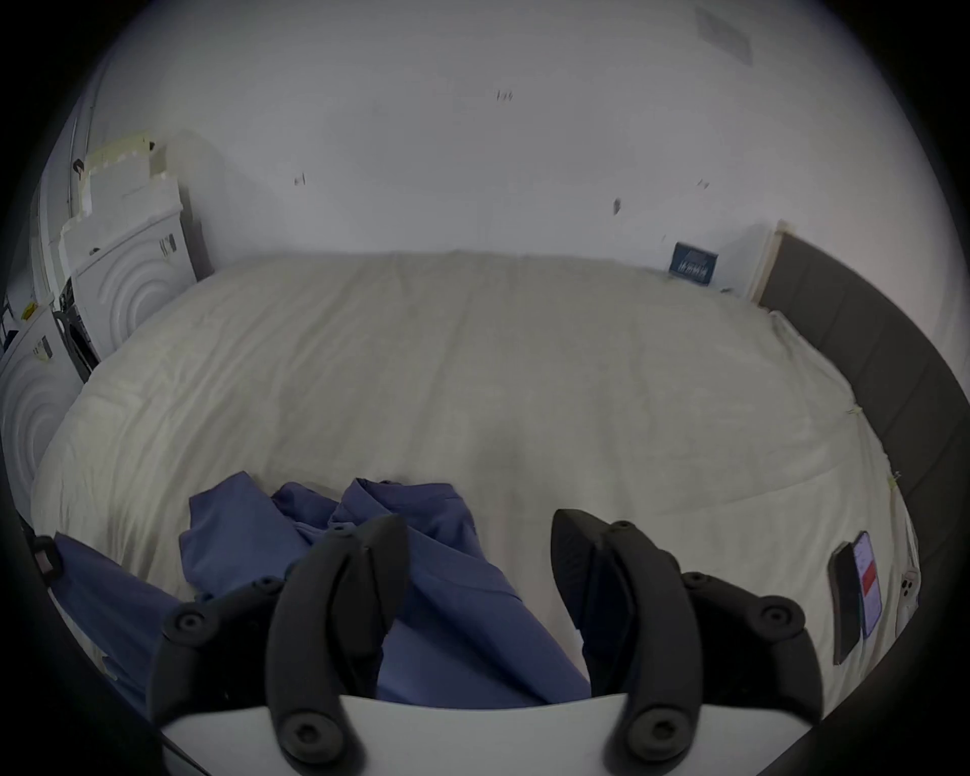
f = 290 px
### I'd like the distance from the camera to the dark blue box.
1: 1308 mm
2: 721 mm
2

